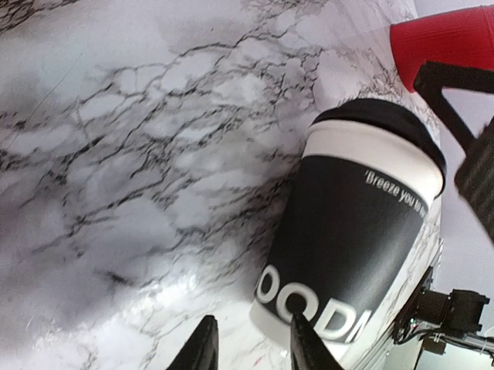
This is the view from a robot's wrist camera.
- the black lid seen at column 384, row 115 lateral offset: right 61 mm
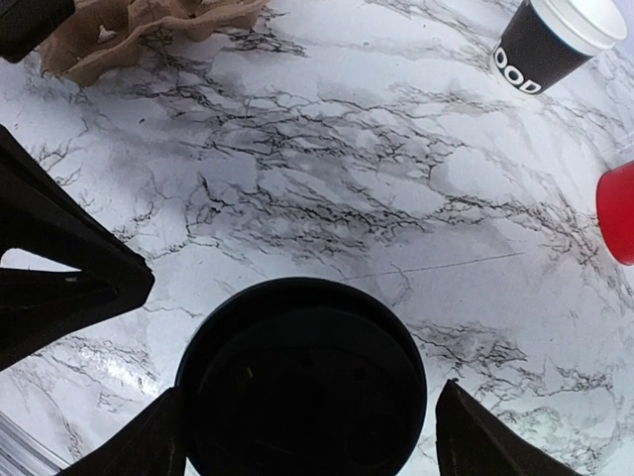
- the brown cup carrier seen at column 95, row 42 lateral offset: left 200 mm
